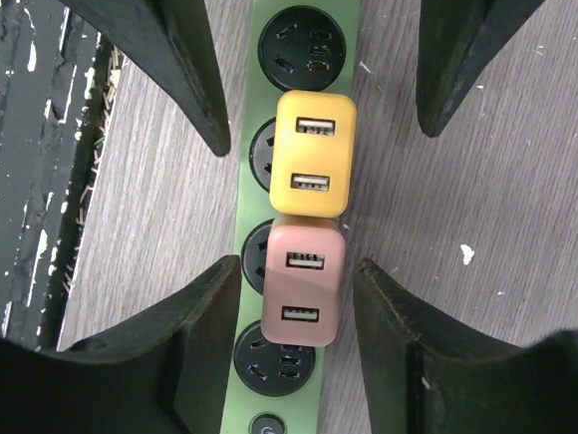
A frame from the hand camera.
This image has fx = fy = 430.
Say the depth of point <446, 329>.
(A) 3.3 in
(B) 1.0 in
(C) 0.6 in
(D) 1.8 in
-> A
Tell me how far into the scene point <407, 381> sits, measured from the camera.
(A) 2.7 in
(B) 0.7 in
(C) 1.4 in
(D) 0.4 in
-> A
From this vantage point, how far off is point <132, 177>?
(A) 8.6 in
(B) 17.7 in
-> A
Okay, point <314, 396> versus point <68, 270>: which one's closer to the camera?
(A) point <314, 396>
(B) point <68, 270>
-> A
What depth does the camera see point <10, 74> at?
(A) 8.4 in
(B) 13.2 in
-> A
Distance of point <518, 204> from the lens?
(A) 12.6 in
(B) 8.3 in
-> B
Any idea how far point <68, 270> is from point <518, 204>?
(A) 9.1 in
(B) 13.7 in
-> A
